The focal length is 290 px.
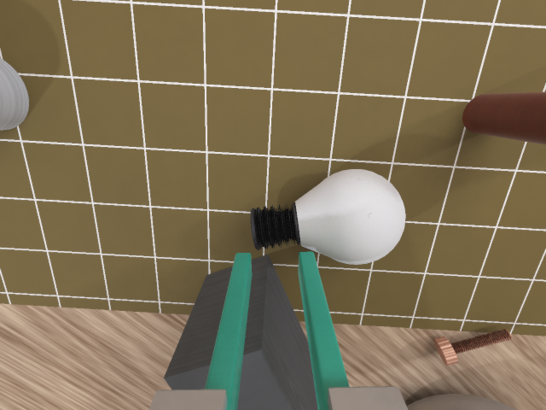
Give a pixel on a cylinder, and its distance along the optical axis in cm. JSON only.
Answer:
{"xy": [508, 116], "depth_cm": 13.8}

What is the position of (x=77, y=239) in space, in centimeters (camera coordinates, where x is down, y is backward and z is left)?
(2.5, -20.6, 13.9)

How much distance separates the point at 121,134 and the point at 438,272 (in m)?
0.23

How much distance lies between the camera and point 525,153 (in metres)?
0.18

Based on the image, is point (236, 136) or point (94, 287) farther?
point (94, 287)

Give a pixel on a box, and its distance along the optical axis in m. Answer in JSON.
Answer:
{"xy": [265, 346], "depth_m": 0.134}

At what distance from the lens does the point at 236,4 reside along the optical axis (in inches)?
6.14

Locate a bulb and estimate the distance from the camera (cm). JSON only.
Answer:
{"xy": [337, 219], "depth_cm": 14.4}

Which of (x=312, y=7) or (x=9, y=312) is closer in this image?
(x=312, y=7)

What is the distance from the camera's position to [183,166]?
7.35 inches

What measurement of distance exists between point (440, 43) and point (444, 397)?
0.815 feet

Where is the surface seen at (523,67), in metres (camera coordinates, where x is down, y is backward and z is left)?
(-0.078, -0.163, -0.141)

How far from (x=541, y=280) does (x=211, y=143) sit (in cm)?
25.3

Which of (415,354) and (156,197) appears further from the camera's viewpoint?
(415,354)

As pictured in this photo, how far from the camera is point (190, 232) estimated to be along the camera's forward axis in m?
0.20

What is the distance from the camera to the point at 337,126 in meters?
0.18

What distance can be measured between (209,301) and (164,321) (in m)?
0.08

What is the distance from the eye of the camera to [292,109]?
17.4cm

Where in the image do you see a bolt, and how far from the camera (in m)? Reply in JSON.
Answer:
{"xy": [467, 344], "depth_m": 0.216}

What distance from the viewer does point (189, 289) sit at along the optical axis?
0.22m

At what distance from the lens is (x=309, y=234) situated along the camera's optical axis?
15.4 centimetres
